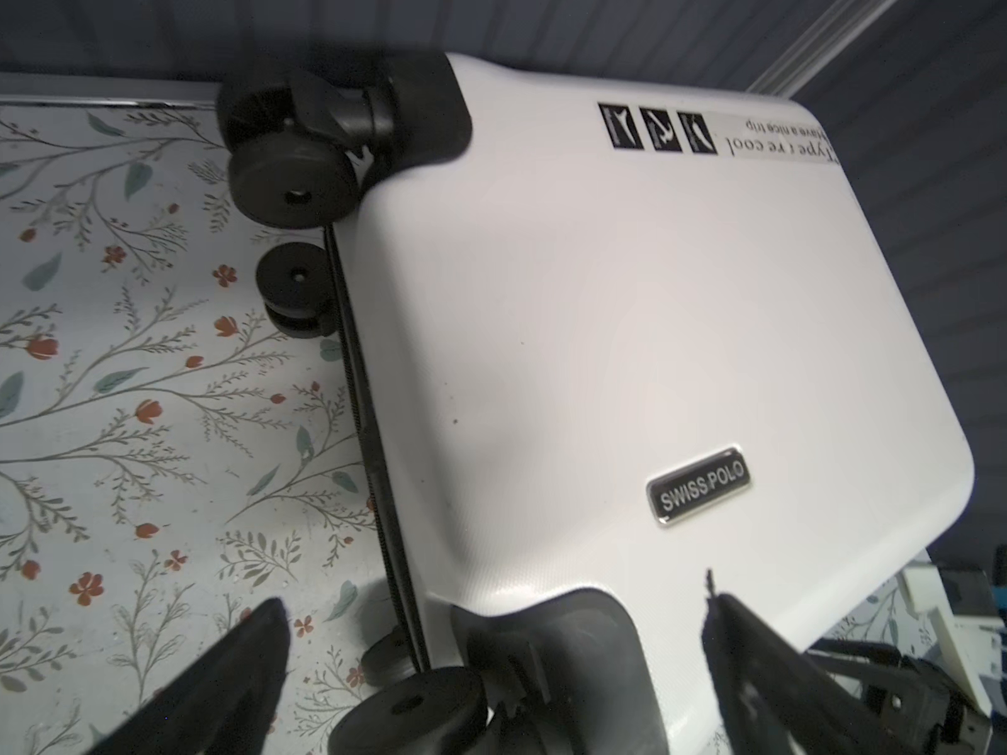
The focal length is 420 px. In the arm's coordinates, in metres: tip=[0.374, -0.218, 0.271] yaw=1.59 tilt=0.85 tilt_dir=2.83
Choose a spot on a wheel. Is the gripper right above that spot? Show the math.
Wheel: at (292, 268)
Going straight down, the gripper lands at: (417, 581)
Gap right in the image ≈ -0.080 m
Gap up in the image ≈ 0.189 m
Image right, in the arm's axes = (cos(yaw), sin(yaw)) = (cos(1.59), sin(1.59)) = (-0.019, 1.000)
Image up, in the arm's axes = (-sin(yaw), cos(yaw)) = (-1.000, -0.019)
Move = gap right * image right + gap up * image up = -0.080 * (-0.019, 1.000) + 0.189 * (-1.000, -0.019) = (-0.187, -0.084) m
Target = tip + move = (0.374, -0.218) + (-0.187, -0.084) = (0.187, -0.302) m
Length of the move = sqrt((-0.187)^2 + (-0.084)^2) = 0.205 m
Lined up (within 0.02 m)? 0.205 >= 0.02, so no
